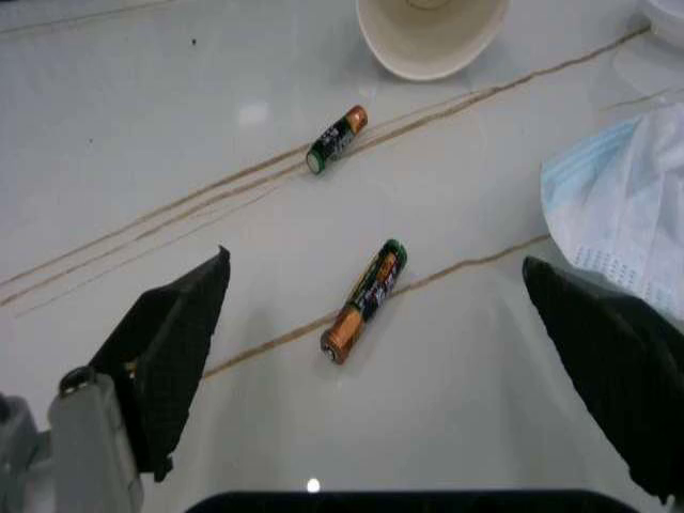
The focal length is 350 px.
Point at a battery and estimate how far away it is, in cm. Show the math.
Pixel: (363, 300)
Opposite edges: (352, 292), (377, 309)
Size in the image = √((377 − 352)² + (309 − 292)²) = 30 px
True size ≈ 1.1 cm
Depth = focal length × true size ÷ size in the image = 350 × 1.1 ÷ 30 = 12.8 cm
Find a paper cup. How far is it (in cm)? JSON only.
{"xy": [433, 32], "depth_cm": 22.8}
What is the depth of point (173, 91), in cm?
25.7
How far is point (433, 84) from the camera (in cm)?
23.0
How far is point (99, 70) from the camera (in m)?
0.29
